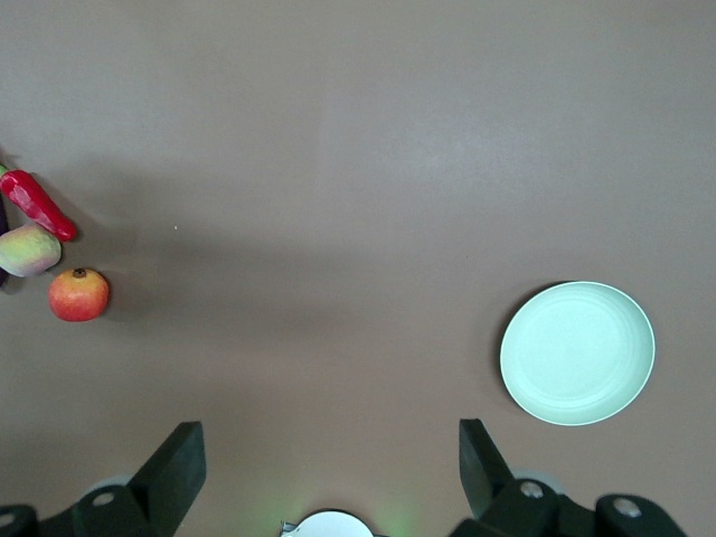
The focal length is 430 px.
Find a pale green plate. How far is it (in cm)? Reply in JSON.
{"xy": [577, 344], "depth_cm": 64.4}
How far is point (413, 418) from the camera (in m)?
0.685
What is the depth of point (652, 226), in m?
0.615
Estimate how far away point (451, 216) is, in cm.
62.7
